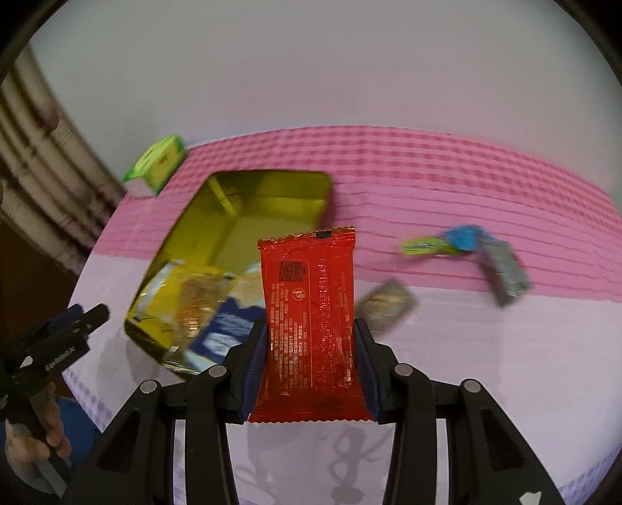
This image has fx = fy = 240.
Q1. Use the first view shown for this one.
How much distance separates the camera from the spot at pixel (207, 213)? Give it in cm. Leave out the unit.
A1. 29.4

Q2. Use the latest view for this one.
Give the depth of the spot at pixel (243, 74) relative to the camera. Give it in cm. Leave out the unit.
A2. 30.6

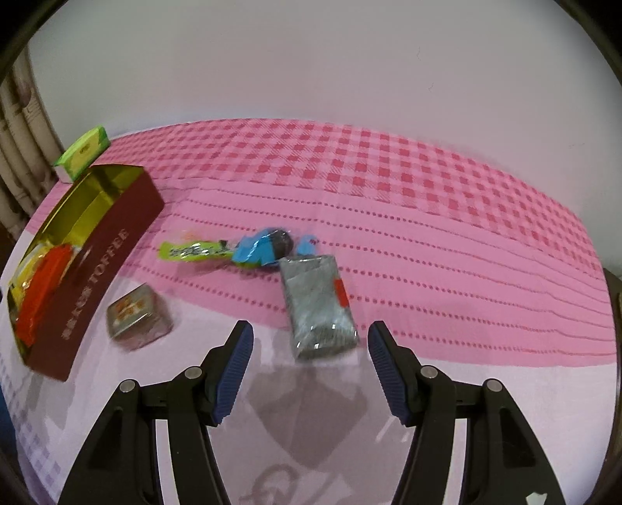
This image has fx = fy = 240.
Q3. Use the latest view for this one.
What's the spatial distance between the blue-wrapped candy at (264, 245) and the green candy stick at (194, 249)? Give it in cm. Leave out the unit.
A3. 5.3

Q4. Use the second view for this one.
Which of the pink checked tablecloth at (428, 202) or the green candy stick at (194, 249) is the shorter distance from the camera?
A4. green candy stick

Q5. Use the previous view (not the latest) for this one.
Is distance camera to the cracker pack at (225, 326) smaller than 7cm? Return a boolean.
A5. False

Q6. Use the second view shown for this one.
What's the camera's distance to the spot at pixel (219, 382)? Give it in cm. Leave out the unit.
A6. 6.8

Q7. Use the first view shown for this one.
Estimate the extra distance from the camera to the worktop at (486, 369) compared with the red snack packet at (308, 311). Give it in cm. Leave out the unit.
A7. 4.8

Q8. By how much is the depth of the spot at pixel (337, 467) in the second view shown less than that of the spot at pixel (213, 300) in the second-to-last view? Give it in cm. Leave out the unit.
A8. 9.8

